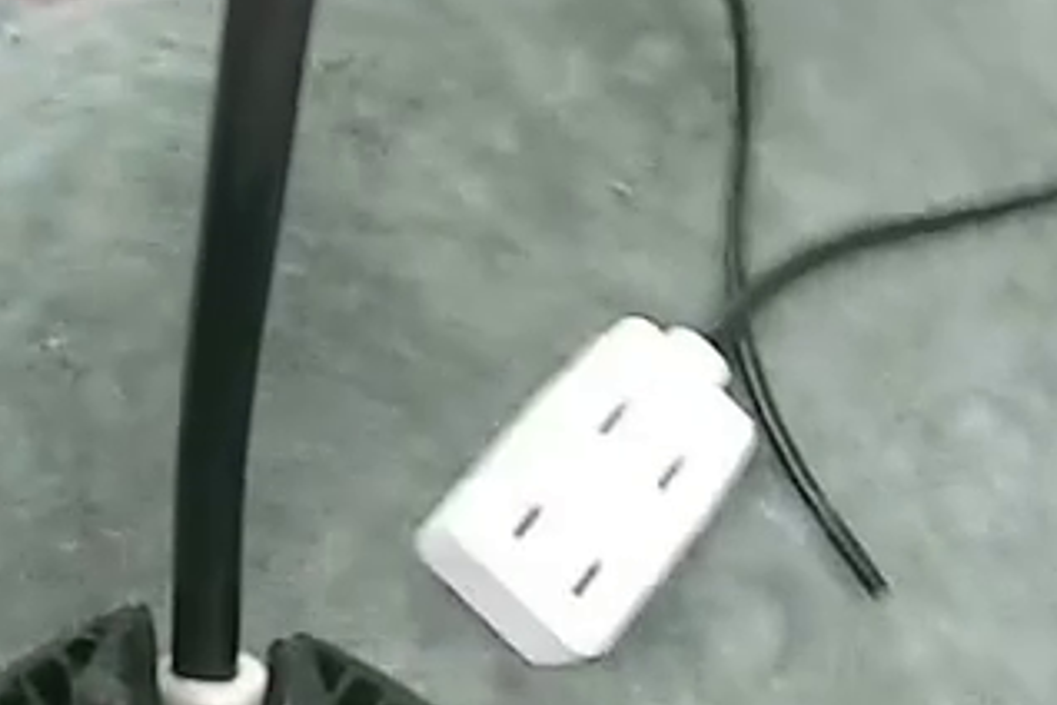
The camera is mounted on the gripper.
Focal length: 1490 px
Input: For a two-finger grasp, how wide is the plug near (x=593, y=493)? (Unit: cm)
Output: 3.1 centimetres
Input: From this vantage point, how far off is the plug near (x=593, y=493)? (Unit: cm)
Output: 22.1 centimetres
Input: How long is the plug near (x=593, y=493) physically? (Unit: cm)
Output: 5.7 centimetres
